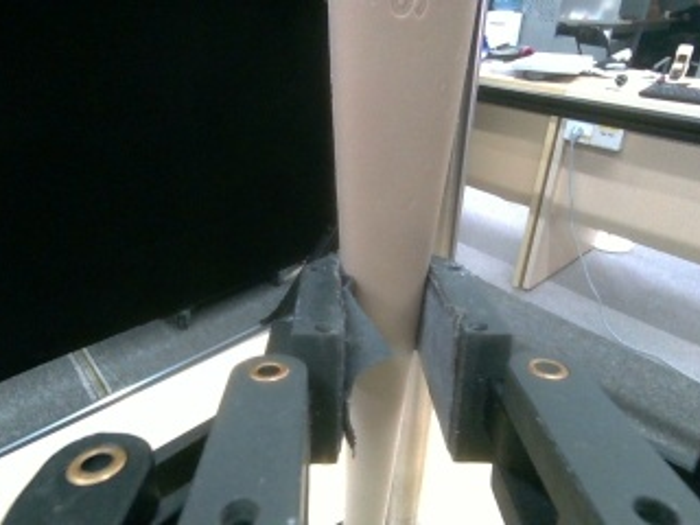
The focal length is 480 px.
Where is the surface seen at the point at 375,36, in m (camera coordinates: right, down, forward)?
(0.003, -0.032, 0.067)

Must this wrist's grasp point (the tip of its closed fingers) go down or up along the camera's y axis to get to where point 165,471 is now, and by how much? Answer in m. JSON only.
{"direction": "down", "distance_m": 0.021}

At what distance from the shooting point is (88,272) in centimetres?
135.4

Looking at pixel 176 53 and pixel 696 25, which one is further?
pixel 696 25

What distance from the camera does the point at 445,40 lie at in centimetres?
6.7

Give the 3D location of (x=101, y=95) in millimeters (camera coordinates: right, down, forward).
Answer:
(-624, -421, 1173)

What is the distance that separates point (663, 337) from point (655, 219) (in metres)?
0.47

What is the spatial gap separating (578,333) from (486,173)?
0.69 metres

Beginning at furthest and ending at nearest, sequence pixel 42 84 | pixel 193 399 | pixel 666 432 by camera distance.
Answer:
pixel 666 432, pixel 42 84, pixel 193 399

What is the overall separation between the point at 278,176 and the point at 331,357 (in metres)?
1.60

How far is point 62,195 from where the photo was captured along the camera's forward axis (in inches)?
47.76

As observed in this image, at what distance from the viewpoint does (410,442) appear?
0.23 m

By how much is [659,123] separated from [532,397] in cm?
123.1

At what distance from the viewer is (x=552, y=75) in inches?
64.90

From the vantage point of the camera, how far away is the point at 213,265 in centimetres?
161.6

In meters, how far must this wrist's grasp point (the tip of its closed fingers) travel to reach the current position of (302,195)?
1.65

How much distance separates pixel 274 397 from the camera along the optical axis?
0.06 metres

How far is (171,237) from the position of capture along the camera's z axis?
147.3cm

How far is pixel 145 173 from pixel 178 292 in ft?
1.41

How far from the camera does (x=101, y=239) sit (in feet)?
4.38

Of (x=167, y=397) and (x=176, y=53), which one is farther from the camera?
(x=176, y=53)

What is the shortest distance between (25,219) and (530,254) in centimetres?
168.1

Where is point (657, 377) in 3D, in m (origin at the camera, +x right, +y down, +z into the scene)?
(0.961, 0.360, 1.503)

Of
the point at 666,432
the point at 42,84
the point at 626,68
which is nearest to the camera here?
the point at 42,84

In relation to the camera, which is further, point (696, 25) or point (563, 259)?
point (696, 25)

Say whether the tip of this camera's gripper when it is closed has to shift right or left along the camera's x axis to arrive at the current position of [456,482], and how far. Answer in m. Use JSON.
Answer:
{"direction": "right", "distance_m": 0.084}

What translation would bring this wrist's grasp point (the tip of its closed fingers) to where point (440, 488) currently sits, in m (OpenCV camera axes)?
(0.070, 0.183, 0.286)
